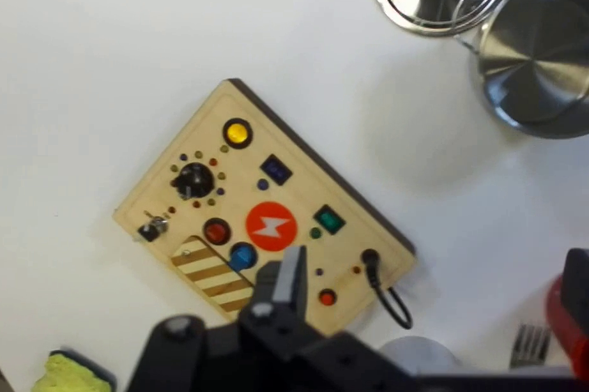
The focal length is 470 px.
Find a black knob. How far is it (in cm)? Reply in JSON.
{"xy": [195, 180], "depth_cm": 34.9}
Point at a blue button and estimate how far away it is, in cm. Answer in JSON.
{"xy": [243, 256], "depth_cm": 35.9}
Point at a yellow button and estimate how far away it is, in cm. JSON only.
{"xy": [237, 133], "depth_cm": 33.8}
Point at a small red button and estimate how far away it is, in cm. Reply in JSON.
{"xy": [327, 297], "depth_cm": 36.4}
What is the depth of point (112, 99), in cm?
37.7
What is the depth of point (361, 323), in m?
0.405
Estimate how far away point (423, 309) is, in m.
0.394
